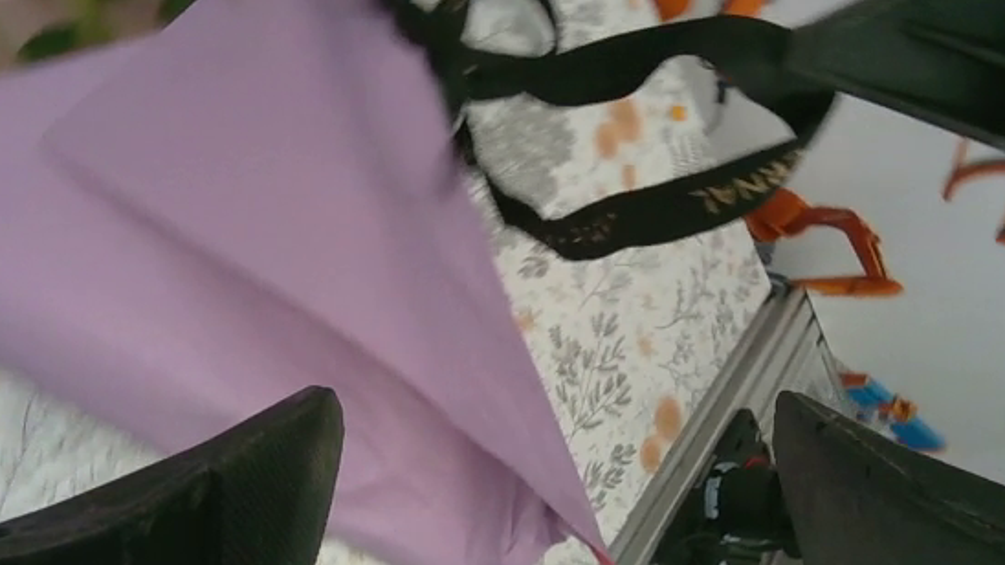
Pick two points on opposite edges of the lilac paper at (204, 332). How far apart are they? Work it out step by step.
Physical span ≈ 23.7 cm
Opposite edges: (53, 388), (481, 230)
Span in pixels = √((481 - 53)² + (388 - 230)²) = 456 px
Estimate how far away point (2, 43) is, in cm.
30.4
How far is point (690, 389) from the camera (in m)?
0.655
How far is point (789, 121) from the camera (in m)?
0.244
